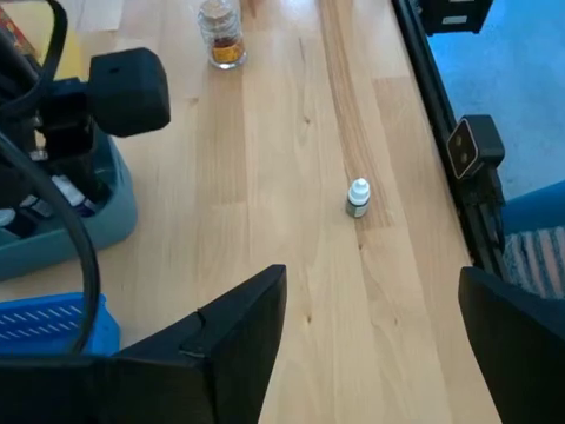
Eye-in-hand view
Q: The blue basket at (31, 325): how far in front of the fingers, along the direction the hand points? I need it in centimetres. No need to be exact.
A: 13
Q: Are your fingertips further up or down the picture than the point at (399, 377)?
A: Up
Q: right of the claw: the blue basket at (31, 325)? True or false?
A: False
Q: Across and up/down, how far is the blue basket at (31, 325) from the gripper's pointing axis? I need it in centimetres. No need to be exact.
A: left: 23 and down: 11
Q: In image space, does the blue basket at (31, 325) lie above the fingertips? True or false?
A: False
